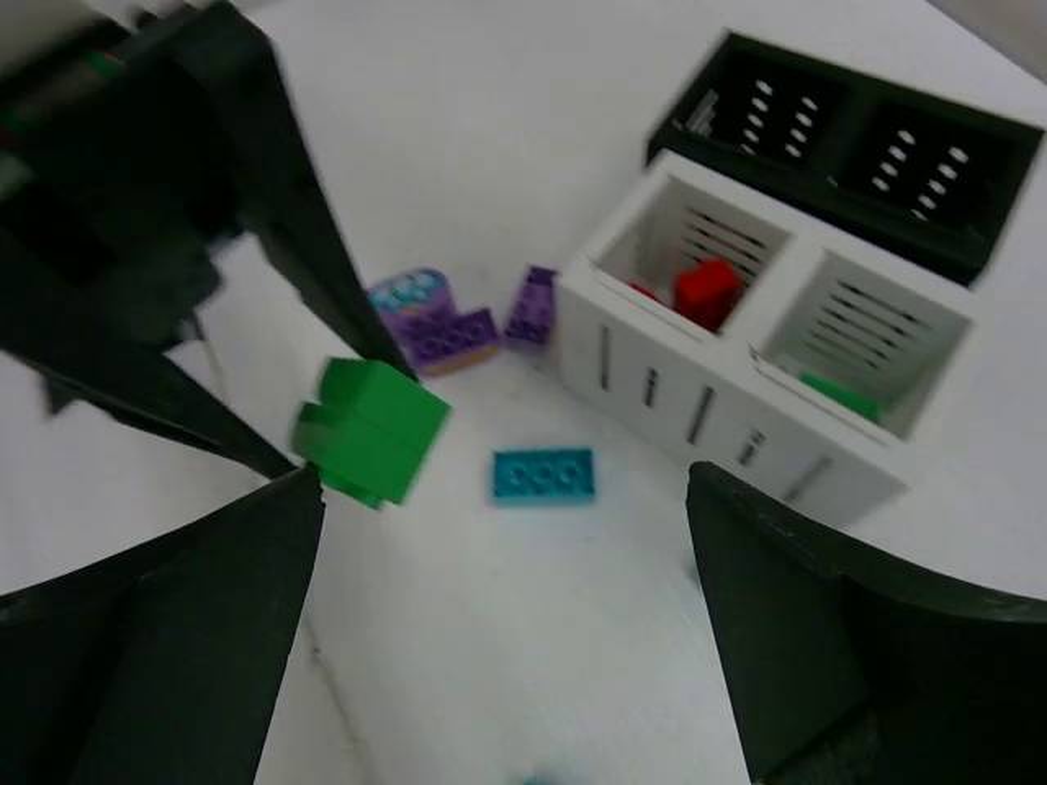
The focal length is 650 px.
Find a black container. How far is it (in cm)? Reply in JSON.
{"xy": [918, 172], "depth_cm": 39.2}
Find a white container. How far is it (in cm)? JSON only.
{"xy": [838, 309], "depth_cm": 34.9}
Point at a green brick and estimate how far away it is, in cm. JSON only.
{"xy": [368, 388], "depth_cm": 20.5}
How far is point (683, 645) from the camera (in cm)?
37.0
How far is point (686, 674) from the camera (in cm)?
36.3
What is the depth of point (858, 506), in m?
0.312
